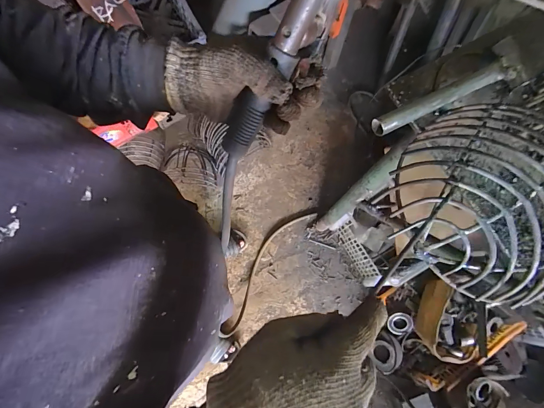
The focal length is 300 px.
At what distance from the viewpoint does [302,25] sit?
272mm

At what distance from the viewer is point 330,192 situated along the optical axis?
1.294 metres

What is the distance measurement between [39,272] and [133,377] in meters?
0.111

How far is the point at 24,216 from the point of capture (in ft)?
0.559

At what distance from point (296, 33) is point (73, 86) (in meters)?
0.218

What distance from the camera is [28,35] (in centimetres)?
26.8

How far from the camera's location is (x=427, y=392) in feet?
3.444

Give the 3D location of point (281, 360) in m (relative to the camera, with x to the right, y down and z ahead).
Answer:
(0.006, 0.099, 0.191)

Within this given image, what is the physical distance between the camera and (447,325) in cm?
102.6

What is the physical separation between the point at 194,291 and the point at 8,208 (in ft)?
0.496

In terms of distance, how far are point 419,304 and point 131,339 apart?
3.701ft

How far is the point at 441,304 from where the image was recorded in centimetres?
101.4

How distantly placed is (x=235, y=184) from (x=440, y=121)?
0.973 metres

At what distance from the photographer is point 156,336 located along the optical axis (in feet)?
0.776

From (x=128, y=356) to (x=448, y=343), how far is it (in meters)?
1.111

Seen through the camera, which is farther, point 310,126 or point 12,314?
point 310,126

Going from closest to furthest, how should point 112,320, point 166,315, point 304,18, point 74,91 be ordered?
point 112,320 < point 166,315 < point 304,18 < point 74,91

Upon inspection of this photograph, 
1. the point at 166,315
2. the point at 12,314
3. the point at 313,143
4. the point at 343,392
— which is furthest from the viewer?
the point at 313,143

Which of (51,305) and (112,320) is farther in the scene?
(112,320)

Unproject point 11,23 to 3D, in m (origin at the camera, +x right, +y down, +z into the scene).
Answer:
(-0.224, -0.155, 0.261)

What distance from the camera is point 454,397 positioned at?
1.005 m

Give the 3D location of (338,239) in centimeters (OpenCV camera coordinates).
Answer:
(27.6, 14.5, 125.6)

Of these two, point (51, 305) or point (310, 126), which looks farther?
point (310, 126)
